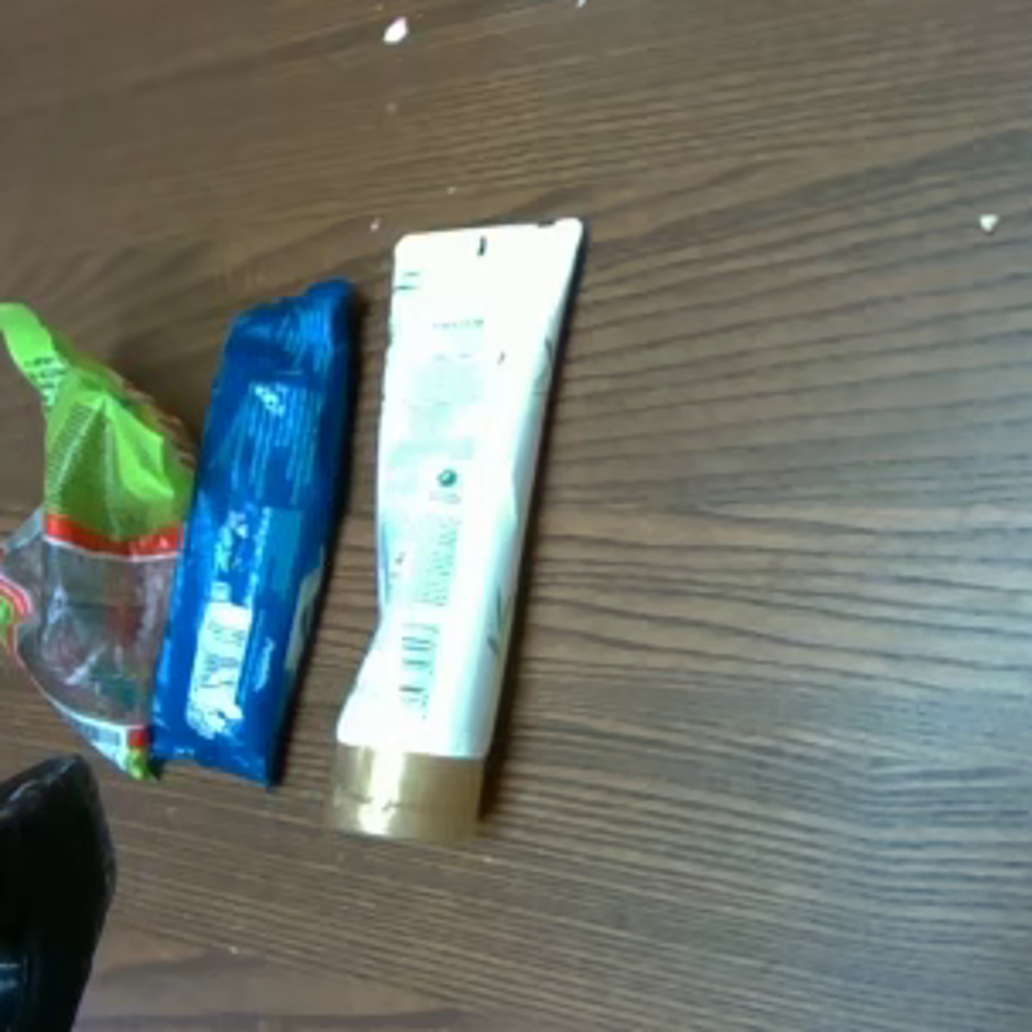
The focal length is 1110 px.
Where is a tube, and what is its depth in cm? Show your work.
Location: (485, 280)
Edge pixels: (383, 837), (491, 230)
Apparent size = √((491 − 383)² + (837 − 230)²) = 617 px
Physical size ≈ 21.2 cm
Depth = focal length × physical size ÷ apparent size = 1110 × 21.2 ÷ 617 = 38.1 cm
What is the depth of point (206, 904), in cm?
40.5
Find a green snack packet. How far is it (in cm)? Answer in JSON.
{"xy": [76, 577], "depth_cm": 39.8}
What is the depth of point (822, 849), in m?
0.318
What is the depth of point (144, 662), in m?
0.412
